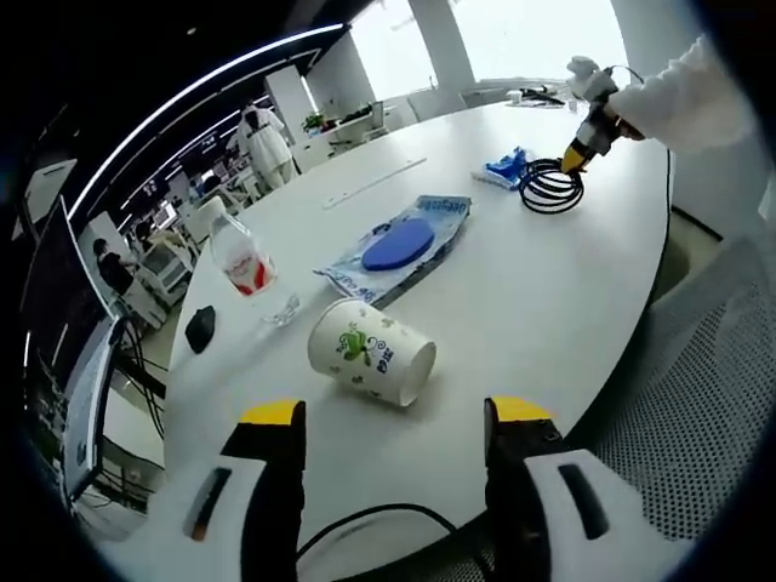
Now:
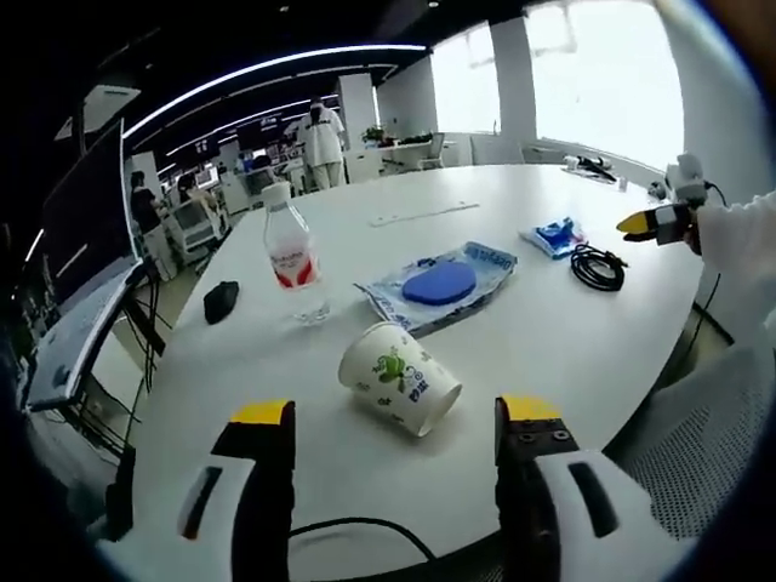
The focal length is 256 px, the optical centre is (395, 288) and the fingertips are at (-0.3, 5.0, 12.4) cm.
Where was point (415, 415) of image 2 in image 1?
[390, 386]
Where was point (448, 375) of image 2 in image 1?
[414, 336]
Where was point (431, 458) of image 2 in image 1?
[424, 426]
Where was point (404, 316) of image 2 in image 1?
[367, 288]
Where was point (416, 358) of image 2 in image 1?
[377, 327]
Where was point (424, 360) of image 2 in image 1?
[386, 327]
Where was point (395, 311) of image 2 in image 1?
[358, 285]
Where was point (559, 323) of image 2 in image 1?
[528, 252]
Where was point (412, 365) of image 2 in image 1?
[374, 335]
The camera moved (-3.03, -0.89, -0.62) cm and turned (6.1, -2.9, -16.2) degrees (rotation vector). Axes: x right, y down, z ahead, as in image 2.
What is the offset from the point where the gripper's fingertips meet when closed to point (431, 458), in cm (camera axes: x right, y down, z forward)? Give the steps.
Match in image 1: (424, 426)
Lens distortion: too large to triangulate
Estimated depth ≈ 16.8 cm
Right of the camera ≈ 2.8 cm
Down from the camera ≈ 13.4 cm
From the fingertips = (right, down, depth) - fingertips = (2.8, 13.4, 16.8) - (-0.3, 5.0, 12.4) = (3.1, 8.4, 4.4) cm
Between the fingers? no
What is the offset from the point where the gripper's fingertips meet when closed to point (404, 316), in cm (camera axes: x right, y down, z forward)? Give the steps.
Match in image 1: (367, 288)
Lens distortion: small
Corrected for the turn = (367, 288) rotated by (-6.1, 2.9, 16.2) degrees = (377, 309)
Shift in x = 377 - 404 = -27 px
Pixels from centre = 377 - 395 = -18 px
Depth = (focal length × move right - pixels from centre × move ahead) / shift = (256 × (-3.03) - (-18) × (-0.62)) / (-27) = (-775.68 - 11.16) / (-27) = -786.84 / (-27) = 29.1 cm
Right of the camera = (x - centre x) × depth / focal length = (404 - 395) × 29.1 / 256 = 1.0 cm
Down from the camera = (y - centre y) × depth / focal length = (316 - 288) × 29.1 / 256 = 3.2 cm
From the fingertips = (right, down, depth) - fingertips = (1.0, 3.2, 29.1) - (-0.3, 5.0, 12.4) = (1.3, -1.8, 16.7) cm
Between the fingers? no
